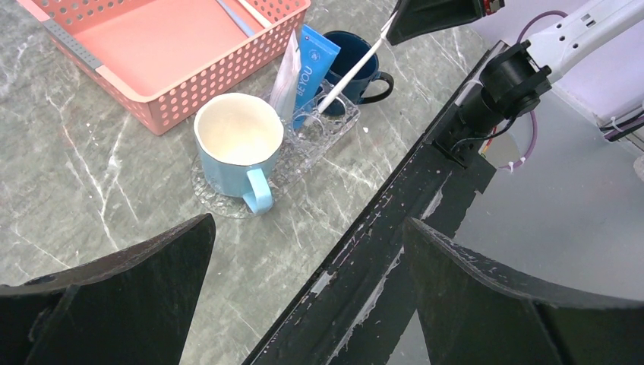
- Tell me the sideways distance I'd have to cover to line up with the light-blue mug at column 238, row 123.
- 8.4 cm left.
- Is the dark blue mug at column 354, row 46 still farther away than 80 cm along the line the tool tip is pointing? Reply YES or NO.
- NO.
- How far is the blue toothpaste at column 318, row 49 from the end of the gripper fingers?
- 25.5 cm.
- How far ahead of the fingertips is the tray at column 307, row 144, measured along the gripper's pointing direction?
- 25.6 cm.
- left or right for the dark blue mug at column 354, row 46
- Right.
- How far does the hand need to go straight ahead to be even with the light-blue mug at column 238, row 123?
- 18.9 cm.
